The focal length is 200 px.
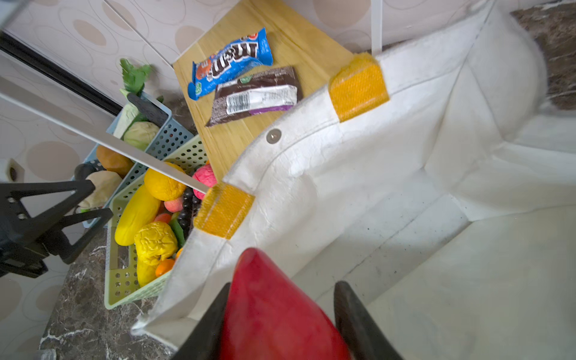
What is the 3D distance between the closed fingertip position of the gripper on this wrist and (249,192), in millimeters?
92

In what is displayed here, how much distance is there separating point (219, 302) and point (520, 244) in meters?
0.26

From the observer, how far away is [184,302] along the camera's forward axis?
14.4cm

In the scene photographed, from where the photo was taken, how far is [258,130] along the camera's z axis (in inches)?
8.98

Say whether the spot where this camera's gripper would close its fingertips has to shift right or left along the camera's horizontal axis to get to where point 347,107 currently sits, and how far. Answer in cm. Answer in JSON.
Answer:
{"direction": "right", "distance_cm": 4.8}

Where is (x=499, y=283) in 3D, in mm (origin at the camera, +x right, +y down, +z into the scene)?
(184, 86, 174)

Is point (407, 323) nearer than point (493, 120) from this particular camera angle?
No

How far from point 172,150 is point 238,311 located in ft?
1.66

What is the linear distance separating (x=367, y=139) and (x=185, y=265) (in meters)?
0.18

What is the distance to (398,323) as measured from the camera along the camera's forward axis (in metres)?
0.21

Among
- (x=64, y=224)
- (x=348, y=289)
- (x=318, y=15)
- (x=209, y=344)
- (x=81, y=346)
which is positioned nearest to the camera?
(x=209, y=344)

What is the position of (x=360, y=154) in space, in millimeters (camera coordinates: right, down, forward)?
(75, -22, 206)

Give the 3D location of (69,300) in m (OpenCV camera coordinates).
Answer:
(-0.541, 0.284, 0.497)

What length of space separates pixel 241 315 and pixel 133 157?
12.8 centimetres

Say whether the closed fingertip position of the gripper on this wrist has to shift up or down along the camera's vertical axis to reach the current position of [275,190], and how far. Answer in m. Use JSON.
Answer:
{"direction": "up", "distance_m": 0.039}

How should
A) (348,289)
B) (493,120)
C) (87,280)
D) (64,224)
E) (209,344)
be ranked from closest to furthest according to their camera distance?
1. (209,344)
2. (348,289)
3. (493,120)
4. (64,224)
5. (87,280)

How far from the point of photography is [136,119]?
51.4 cm

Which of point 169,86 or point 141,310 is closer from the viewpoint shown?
point 141,310

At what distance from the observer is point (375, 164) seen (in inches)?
9.38

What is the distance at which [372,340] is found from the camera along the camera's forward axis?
0.06 meters

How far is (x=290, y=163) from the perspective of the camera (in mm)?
191

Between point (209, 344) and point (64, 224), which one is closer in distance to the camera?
point (209, 344)

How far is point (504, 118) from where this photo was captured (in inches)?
4.45

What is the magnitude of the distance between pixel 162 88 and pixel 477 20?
711 millimetres

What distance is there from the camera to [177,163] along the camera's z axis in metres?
0.42

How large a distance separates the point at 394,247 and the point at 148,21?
0.62 m

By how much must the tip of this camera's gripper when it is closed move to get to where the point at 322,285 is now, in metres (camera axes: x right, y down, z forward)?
(0.054, 0.099, 0.205)
